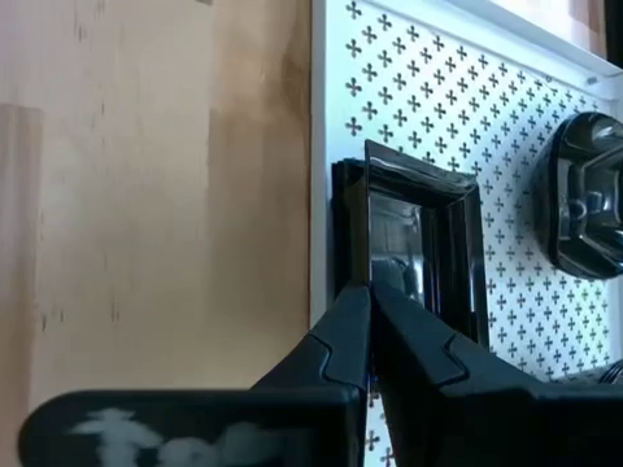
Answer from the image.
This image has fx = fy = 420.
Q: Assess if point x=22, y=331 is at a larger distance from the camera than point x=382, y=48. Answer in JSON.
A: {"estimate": false}
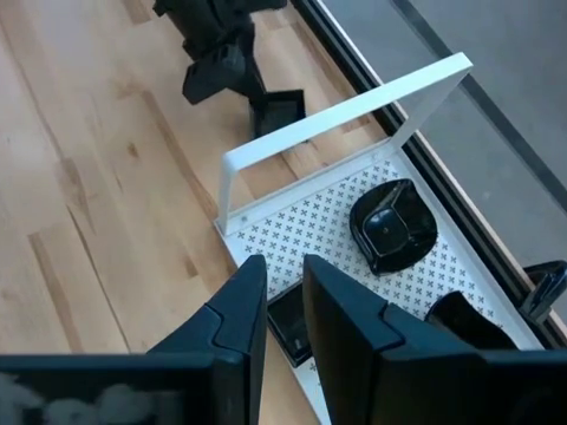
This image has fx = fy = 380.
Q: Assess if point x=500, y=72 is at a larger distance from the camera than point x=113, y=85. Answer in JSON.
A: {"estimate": true}
